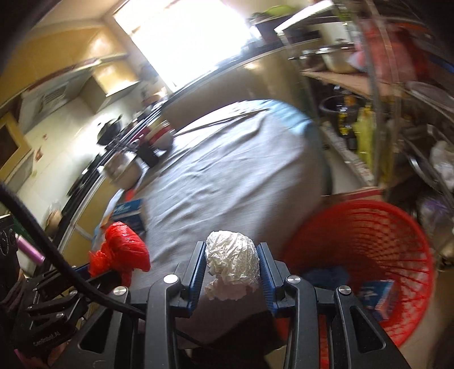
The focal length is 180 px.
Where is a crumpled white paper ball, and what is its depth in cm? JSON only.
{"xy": [232, 260], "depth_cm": 9.8}
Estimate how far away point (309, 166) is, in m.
0.246
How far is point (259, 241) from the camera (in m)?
0.211
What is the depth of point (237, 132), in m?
0.447
